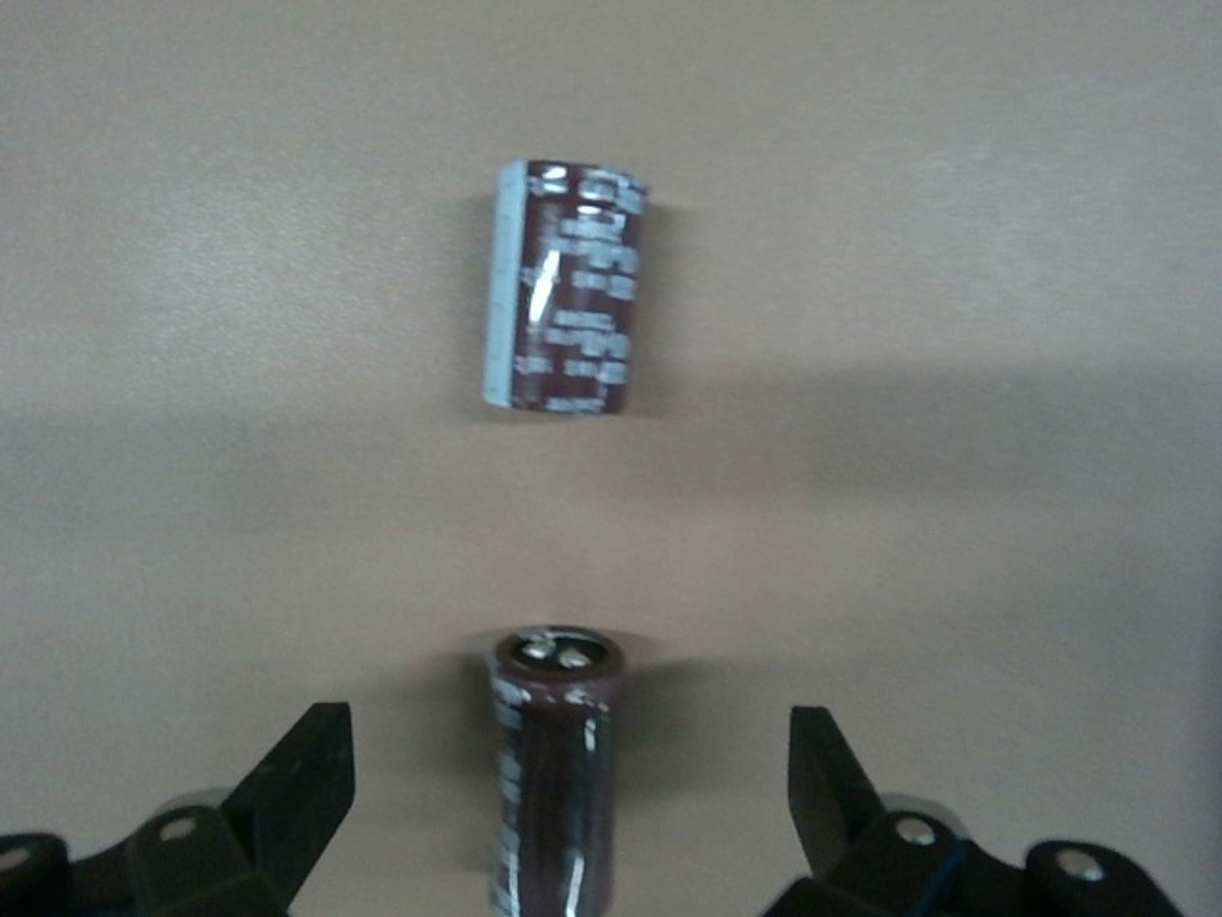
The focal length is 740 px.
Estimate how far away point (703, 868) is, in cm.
19.0
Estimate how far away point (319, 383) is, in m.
0.168
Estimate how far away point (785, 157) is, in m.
0.161
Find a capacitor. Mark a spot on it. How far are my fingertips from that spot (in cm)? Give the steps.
Where the fingertips would meet: at (570, 746), depth ≈ 16.4 cm
Capacitor: at (558, 677), depth ≈ 15.6 cm
Forward = object depth - fingertip depth = 15.6 - 16.4 = -0.8 cm
Right of the fingertips ≈ -0.2 cm
Down from the fingertips ≈ -1.8 cm
Distance = sqrt(forward^2 + right^2 + down^2) = sqrt((-0.8)^2 + (-0.2)^2 + (-1.8)^2) = 2.0 cm
